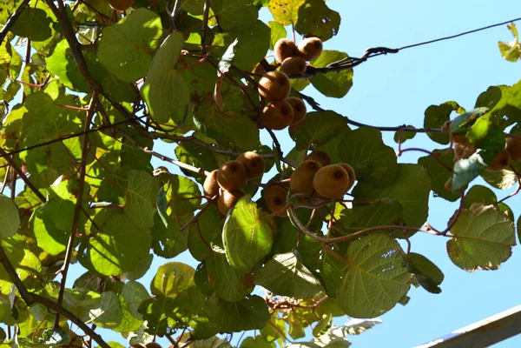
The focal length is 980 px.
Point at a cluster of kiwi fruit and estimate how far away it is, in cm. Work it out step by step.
Location: (282, 84)
Edges: (272, 129), (303, 39)
Apparent span = √((303 - 272)² + (129 - 39)²) = 95 px
True span ≈ 14.7 cm
Distance from the camera = focal length · true span / apparent span = 980 · 14.7 / 95 = 151.6 cm
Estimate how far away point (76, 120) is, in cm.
182.5
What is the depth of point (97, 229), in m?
1.691
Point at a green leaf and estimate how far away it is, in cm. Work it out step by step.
Location: (167, 83)
Edges: (165, 123), (170, 34)
Apparent span = √((170 - 165)² + (123 - 34)²) = 89 px
True span ≈ 12.7 cm
Distance from the camera = focal length · true span / apparent span = 980 · 12.7 / 89 = 139.8 cm
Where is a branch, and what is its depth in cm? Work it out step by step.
Location: (78, 201)
Edges: (57, 326), (94, 91)
Apparent span = √((94 - 57)² + (326 - 91)²) = 238 px
True span ≈ 39.5 cm
Distance from the camera = focal length · true span / apparent span = 980 · 39.5 / 238 = 162.6 cm
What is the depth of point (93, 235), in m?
1.711
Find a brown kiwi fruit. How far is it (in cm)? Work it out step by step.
Location: (331, 182)
Edges: (313, 183), (348, 180)
Apparent span = √((348 - 313)² + (183 - 180)²) = 35 px
True span ≈ 4.7 cm
Distance from the camera = focal length · true span / apparent span = 980 · 4.7 / 35 = 131.6 cm
